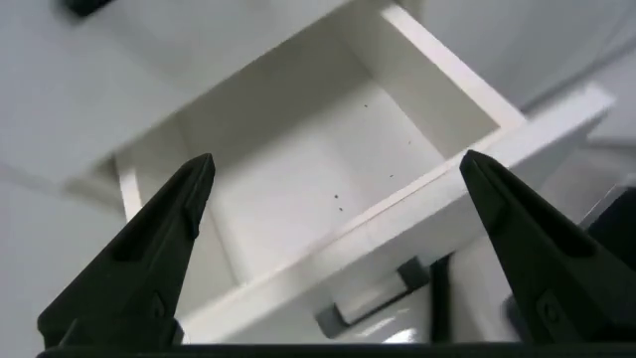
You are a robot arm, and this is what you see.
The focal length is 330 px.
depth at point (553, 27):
44.0 cm
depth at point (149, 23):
20.0 cm
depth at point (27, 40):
17.9 cm
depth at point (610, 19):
51.1 cm
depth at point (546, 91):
59.7 cm
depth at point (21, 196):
24.5 cm
